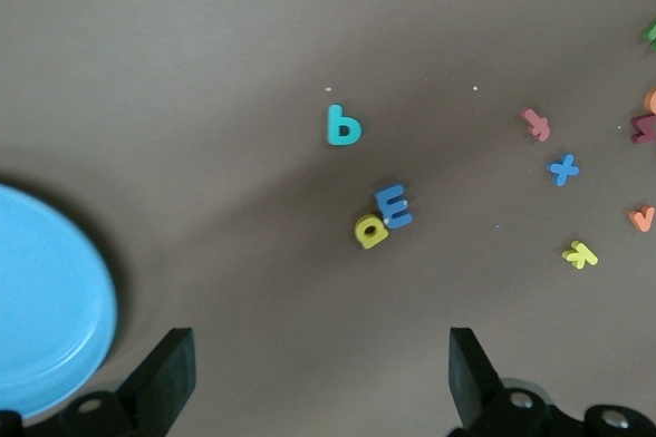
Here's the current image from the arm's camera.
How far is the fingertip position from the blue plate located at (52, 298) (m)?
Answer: 0.276
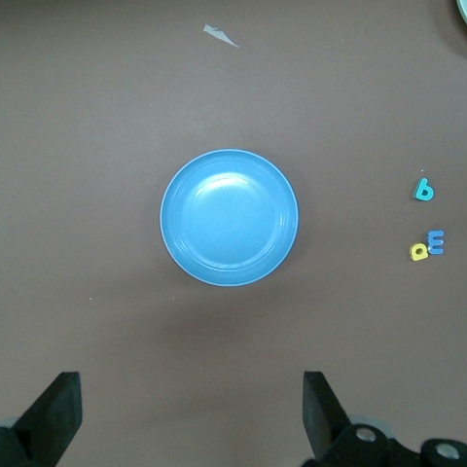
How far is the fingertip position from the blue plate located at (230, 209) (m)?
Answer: 0.407
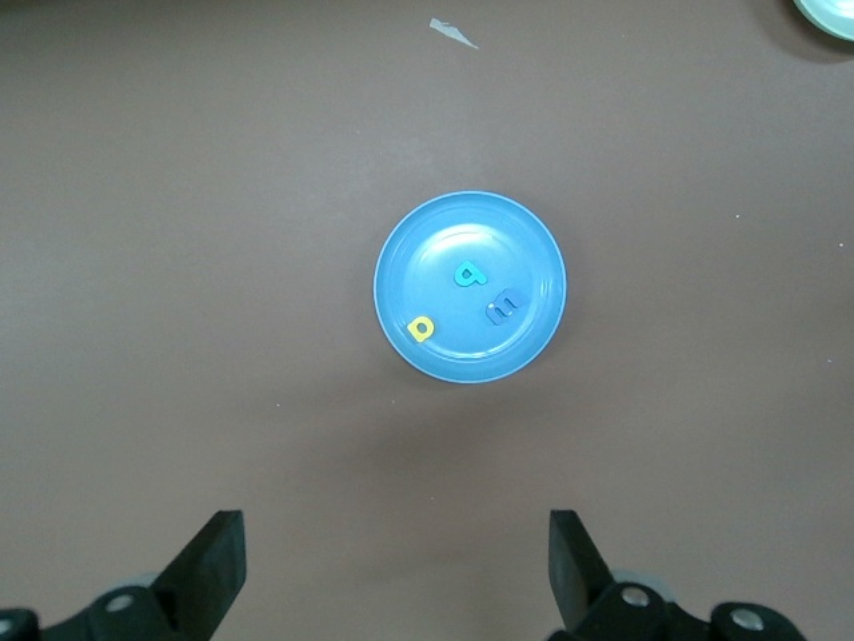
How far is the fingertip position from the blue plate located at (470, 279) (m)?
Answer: 0.400
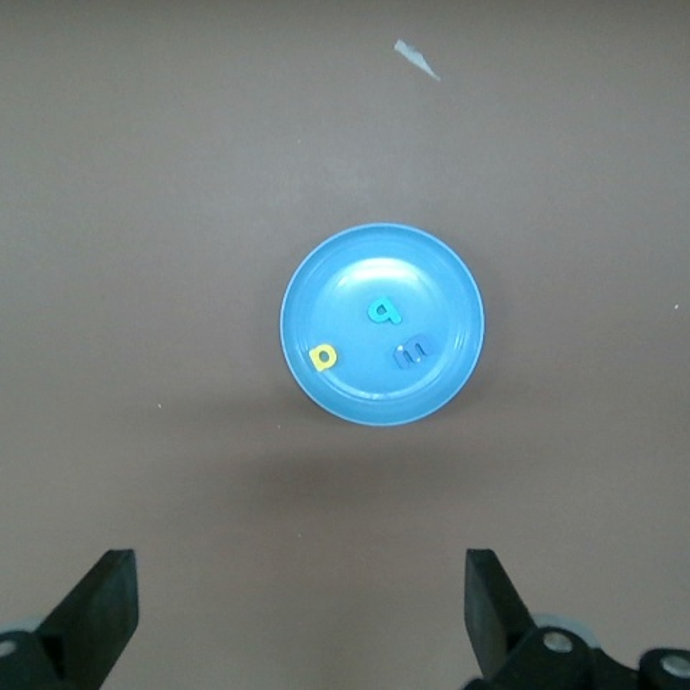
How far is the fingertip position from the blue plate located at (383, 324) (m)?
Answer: 0.409
